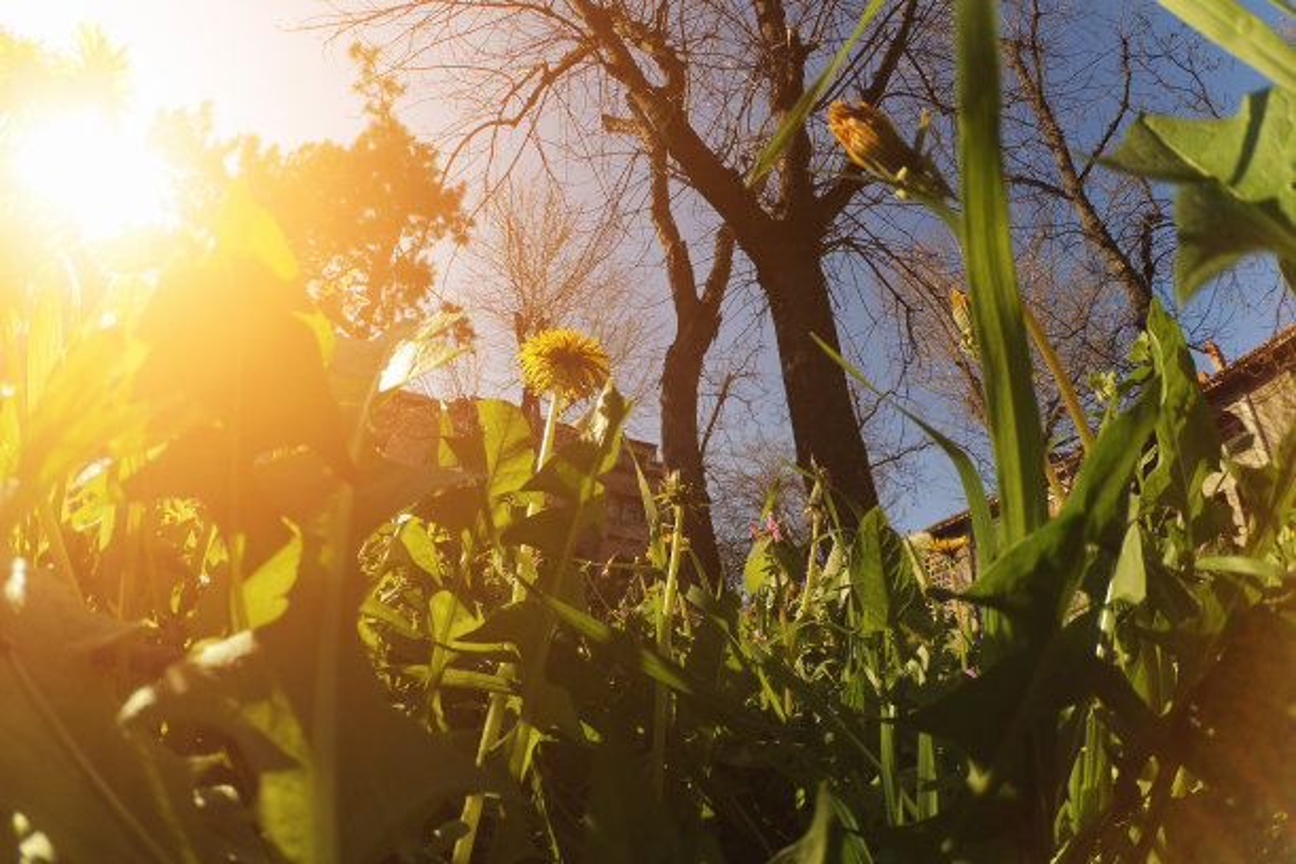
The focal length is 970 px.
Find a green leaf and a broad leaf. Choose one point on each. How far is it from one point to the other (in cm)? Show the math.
Green leaf: at (1068, 534), depth: about 26.8 cm
Broad leaf: at (882, 574), depth: about 49.3 cm
Gap in the image plane: about 4.4 cm
Depth gap = 49.3 - 26.8 = 22.5 cm
Total distance = sqrt(gap in the image plane^2 + depth gap^2) = sqrt(4.4^2 + 22.5^2) = 22.9 cm
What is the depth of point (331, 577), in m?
0.278
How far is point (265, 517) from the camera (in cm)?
28.0
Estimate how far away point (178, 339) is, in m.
0.256
